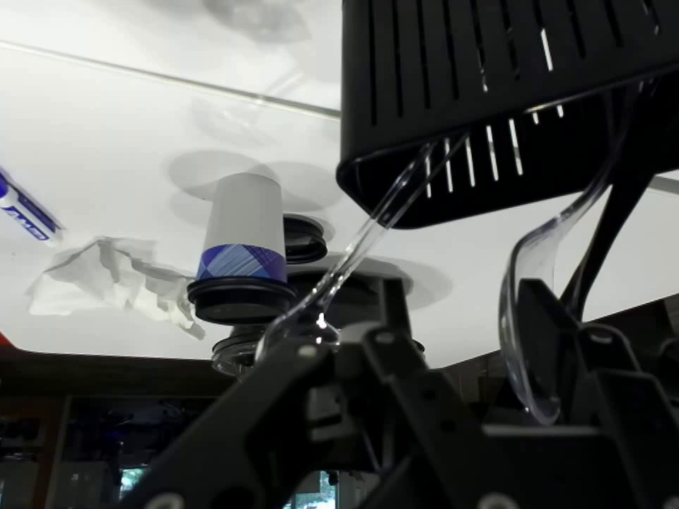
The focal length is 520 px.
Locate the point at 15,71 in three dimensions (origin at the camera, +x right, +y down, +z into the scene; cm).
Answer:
(-18.5, -10.5, 30.7)

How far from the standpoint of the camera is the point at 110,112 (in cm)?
34.3

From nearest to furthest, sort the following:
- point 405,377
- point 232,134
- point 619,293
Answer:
point 405,377
point 232,134
point 619,293

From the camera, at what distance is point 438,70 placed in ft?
0.598

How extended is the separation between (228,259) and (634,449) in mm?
328

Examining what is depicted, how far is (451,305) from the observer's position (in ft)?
2.600

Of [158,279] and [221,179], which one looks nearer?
[221,179]

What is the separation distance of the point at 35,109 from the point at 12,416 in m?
7.033

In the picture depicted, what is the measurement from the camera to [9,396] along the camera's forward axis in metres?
6.198

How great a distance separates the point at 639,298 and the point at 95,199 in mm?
743

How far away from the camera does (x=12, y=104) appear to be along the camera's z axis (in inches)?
13.25

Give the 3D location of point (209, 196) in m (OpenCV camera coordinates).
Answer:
(-0.112, -0.050, 0.455)

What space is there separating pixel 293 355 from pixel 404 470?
3.9 cm

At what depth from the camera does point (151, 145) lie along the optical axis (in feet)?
1.248

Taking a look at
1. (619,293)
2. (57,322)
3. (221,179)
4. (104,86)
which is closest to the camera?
(104,86)

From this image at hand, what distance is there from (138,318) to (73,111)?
53.2cm

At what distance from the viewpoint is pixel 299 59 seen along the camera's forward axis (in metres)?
0.296

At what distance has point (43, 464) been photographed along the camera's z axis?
5.963m

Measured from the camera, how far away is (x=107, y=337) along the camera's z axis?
960mm

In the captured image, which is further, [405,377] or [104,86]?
[104,86]

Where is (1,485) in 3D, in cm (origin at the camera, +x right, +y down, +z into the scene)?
(-365.1, 250.2, 579.7)

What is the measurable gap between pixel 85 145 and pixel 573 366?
367 millimetres
